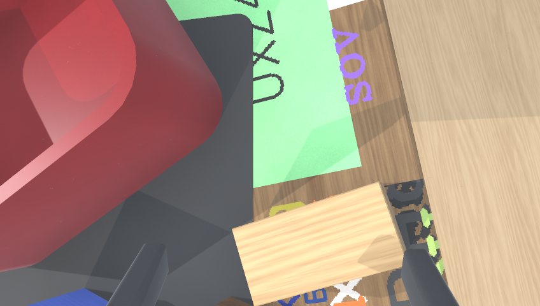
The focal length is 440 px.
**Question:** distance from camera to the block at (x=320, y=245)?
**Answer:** 183 millimetres

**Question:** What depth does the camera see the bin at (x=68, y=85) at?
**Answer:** 274 millimetres

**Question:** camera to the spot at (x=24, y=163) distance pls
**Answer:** 278 millimetres

